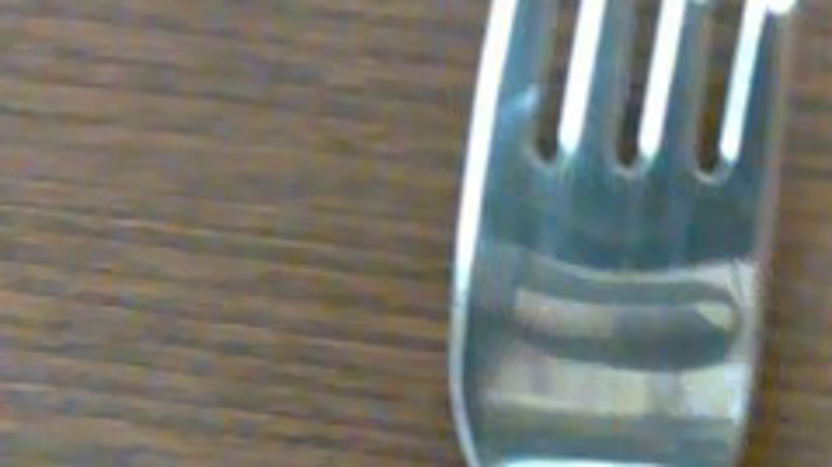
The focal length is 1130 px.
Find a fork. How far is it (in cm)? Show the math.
Position in the image: (610, 252)
Edge pixels: (452, 347), (753, 386)
Apparent span = sqrt((753 - 452)^2 + (386 - 347)^2) = 304 px
Physical span ≈ 2.6 cm
Depth = focal length * physical span / apparent span = 1130 * 2.6 / 304 = 9.7 cm
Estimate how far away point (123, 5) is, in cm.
9.8
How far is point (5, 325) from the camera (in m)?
0.099
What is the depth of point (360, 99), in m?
0.099
